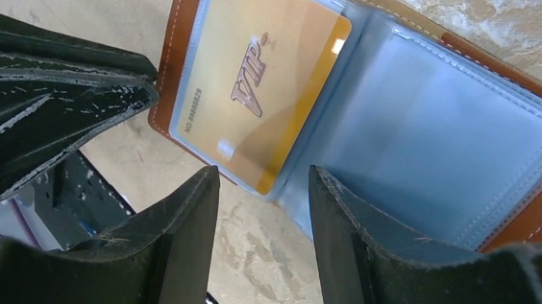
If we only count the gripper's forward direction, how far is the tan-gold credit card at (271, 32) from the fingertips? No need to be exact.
The approach-axis offset between the TCP and the tan-gold credit card at (271, 32) is 0.03 m.
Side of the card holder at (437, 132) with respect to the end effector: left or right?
Relative to my fingers, the card holder at (437, 132) is on my right.
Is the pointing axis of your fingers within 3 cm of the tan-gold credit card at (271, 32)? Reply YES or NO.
NO
